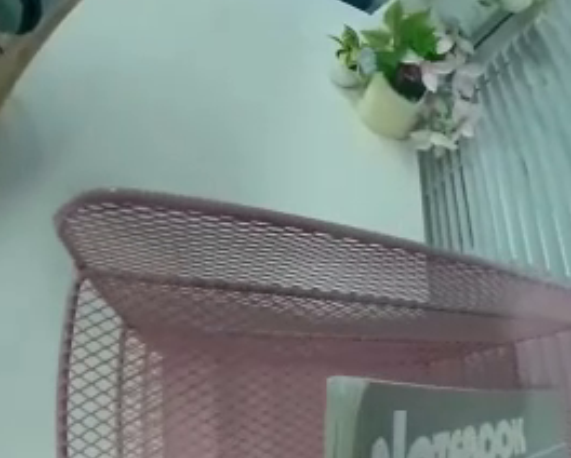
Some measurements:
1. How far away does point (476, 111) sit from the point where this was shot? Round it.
approx. 43 centimeters
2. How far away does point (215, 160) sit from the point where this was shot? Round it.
approx. 43 centimeters
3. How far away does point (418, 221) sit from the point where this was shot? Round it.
approx. 47 centimeters
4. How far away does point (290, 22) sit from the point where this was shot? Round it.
approx. 60 centimeters
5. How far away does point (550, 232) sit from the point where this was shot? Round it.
approx. 27 centimeters
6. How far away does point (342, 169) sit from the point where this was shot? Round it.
approx. 48 centimeters
